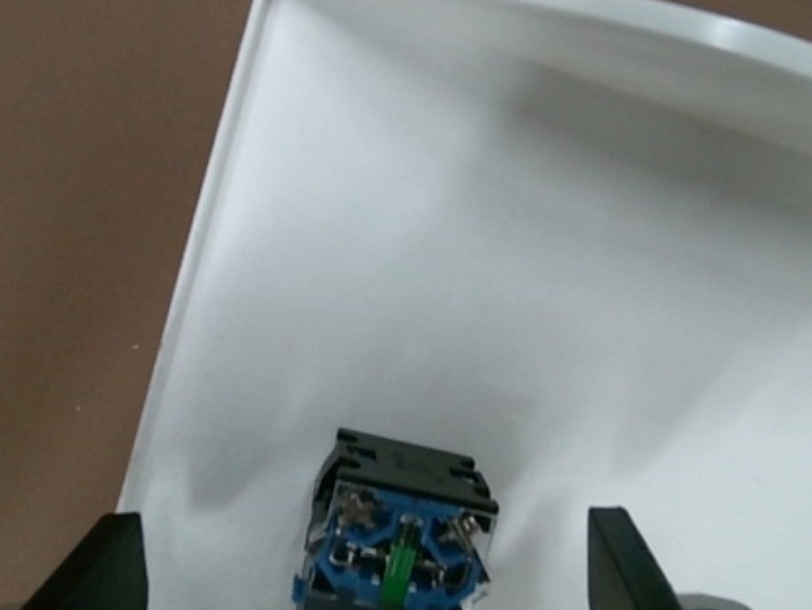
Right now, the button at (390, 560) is 0.6 in from the gripper tips.
